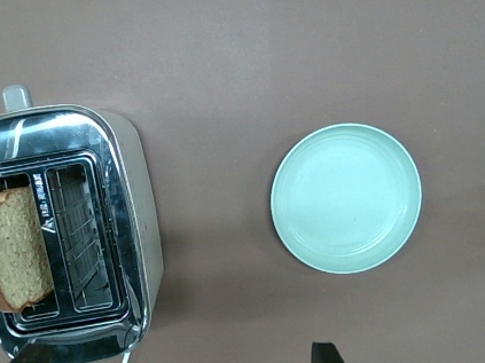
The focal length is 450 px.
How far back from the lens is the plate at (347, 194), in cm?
about 59.4 cm
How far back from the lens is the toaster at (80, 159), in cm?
about 40.2 cm
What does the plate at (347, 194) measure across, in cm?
about 19.9 cm
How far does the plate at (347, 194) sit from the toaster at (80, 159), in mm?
about 359 mm
